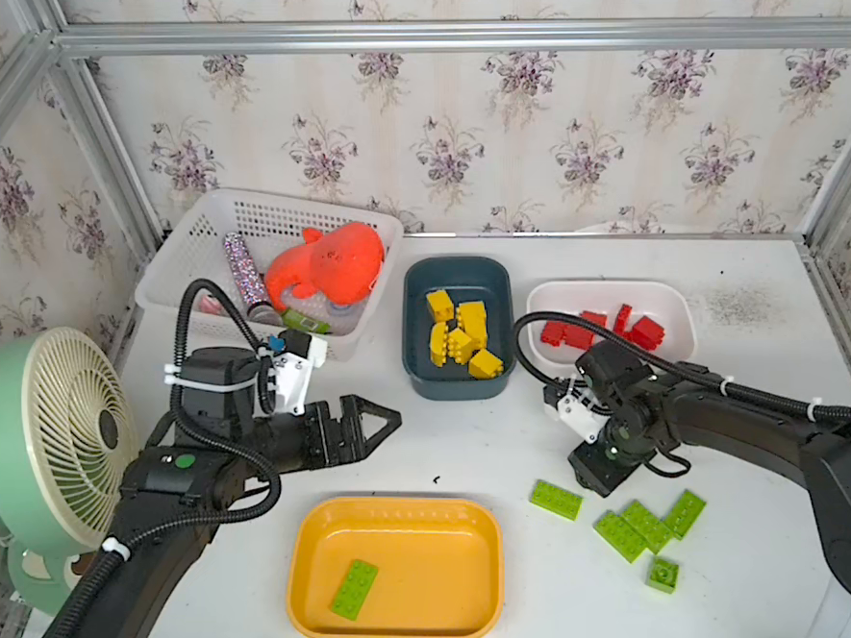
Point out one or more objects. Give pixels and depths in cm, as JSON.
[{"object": "green lego plate", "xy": [654, 530], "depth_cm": 88.6}, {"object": "green lego plate", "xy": [351, 595], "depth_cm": 83.3}, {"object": "yellow lego brick", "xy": [484, 364], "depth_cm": 103.4}, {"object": "yellow lego brick", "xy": [470, 316], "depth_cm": 109.3}, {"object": "small green lego brick", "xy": [662, 574], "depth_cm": 84.9}, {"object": "purple bottle in basket", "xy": [249, 280], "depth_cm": 110.6}]
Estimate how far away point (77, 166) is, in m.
1.06
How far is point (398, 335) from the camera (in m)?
1.03
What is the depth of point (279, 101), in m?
1.11
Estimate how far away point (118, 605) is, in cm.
46.5
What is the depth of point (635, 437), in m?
0.72
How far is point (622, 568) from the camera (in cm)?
87.2
